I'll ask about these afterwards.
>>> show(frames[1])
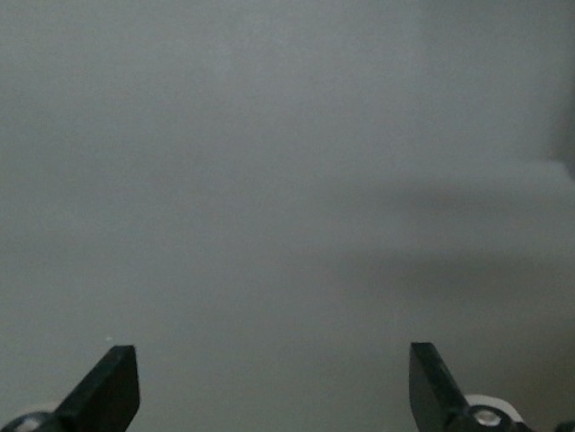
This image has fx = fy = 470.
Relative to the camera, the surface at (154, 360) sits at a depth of 25.4 in.
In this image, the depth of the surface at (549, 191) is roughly 19.8 in.
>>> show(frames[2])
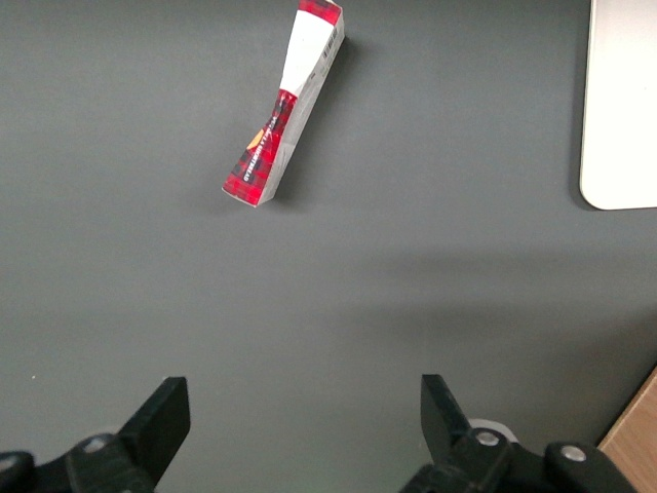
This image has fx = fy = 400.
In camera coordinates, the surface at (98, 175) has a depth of 20.8 in.
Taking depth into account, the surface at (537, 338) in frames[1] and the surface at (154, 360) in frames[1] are 19.3 in apart.
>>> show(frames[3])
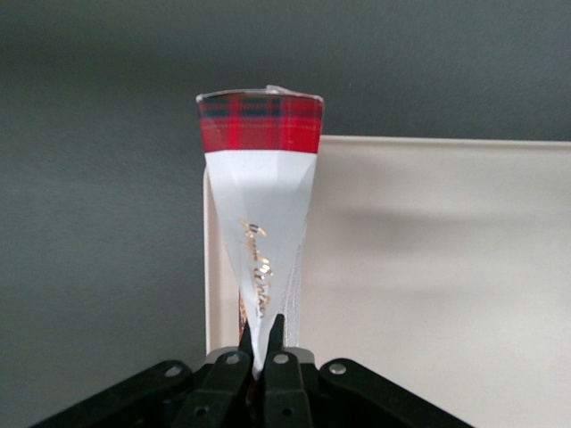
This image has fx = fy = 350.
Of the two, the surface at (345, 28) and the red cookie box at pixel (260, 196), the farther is the surface at (345, 28).
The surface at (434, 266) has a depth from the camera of 11.1 in.
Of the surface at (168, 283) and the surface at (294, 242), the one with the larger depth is the surface at (168, 283).
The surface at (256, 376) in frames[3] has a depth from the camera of 4.8 in.
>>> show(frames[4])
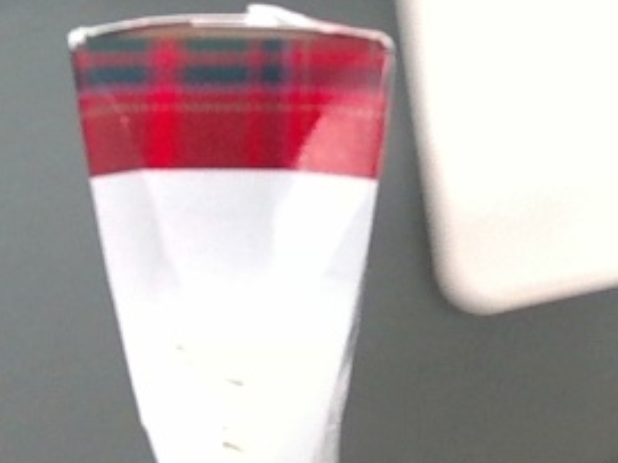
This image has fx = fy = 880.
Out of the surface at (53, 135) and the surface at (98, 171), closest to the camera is the surface at (98, 171).
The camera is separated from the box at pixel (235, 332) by 5.1 in.
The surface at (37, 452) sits 20.9 in from the camera.
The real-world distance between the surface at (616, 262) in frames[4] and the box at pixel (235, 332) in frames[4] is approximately 18.8 in.
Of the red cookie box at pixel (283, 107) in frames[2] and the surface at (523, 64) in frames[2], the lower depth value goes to the red cookie box at pixel (283, 107) in frames[2].
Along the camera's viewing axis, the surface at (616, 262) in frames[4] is 22.1 in out.
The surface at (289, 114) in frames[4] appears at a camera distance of 5.4 in.
